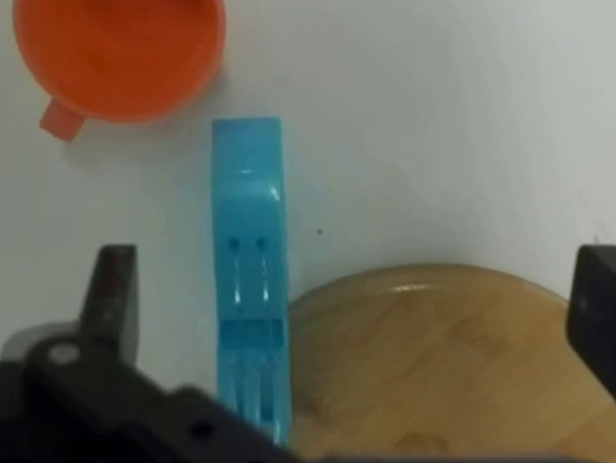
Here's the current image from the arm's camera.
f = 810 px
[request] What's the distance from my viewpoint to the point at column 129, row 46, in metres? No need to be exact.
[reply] 0.24
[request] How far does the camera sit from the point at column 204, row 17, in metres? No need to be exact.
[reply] 0.22
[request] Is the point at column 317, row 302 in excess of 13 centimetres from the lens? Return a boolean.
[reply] true
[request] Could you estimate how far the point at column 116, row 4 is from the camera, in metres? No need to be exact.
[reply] 0.24
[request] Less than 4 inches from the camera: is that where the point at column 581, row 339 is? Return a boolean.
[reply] false
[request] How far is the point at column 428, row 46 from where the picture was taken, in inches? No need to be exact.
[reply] 10
